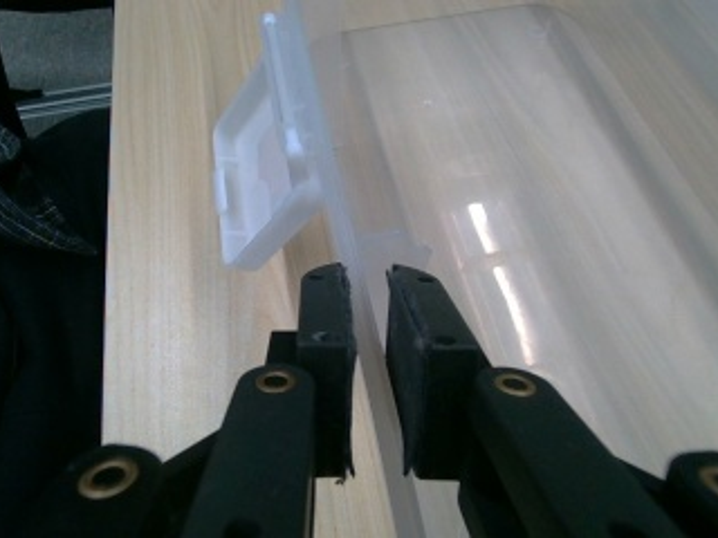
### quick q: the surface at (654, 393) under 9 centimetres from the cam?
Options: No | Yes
No

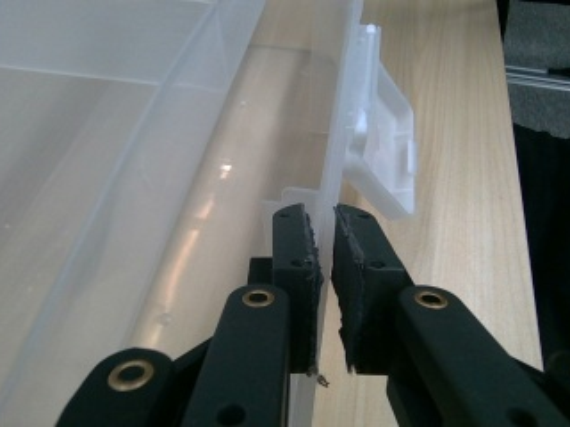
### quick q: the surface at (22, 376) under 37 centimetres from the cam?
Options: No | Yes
Yes

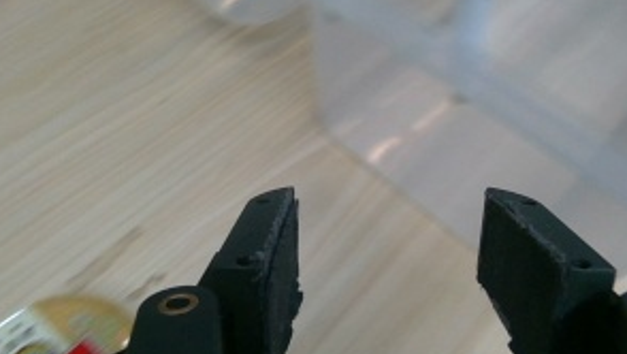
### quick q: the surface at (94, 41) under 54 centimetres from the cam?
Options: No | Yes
Yes

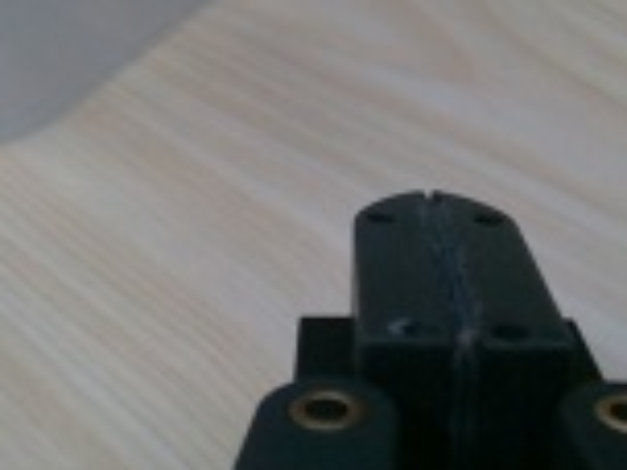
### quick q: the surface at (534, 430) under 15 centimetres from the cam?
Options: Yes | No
Yes

